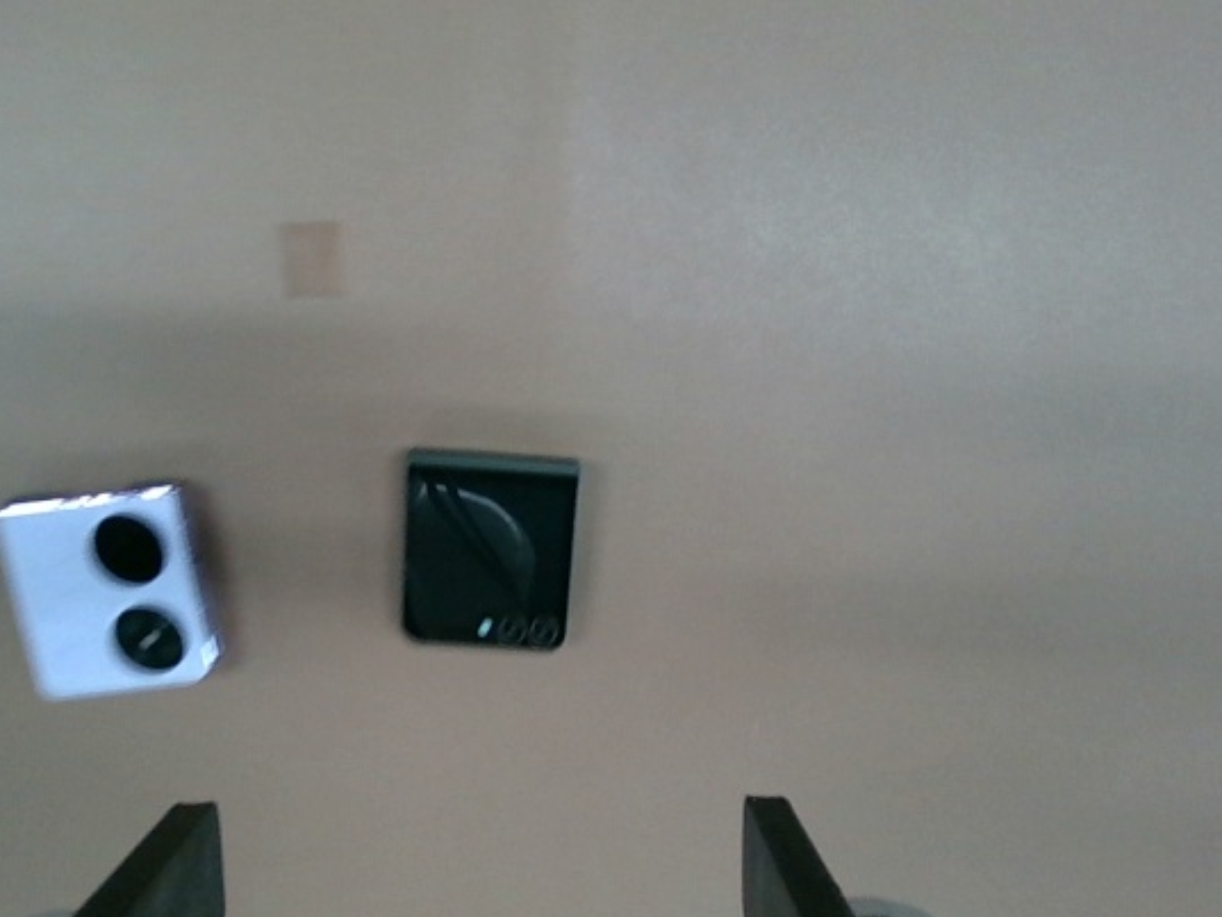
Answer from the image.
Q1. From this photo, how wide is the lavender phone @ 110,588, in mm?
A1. 80 millimeters

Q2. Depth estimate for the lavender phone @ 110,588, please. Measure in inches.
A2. 14.5 inches

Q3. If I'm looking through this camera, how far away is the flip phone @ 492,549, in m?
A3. 0.374 meters

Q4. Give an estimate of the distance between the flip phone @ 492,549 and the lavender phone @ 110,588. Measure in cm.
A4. 16.1 centimeters

